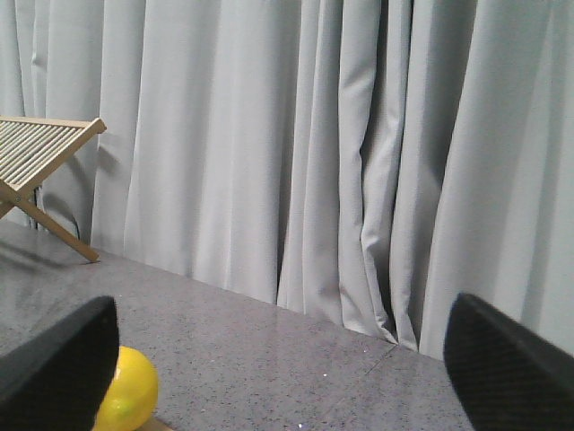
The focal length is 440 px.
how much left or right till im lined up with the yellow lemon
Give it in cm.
left: 11.1 centimeters

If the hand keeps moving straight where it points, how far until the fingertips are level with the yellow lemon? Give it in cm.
14.8 centimeters

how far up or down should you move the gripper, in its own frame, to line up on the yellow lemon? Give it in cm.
down: 16.7 centimeters

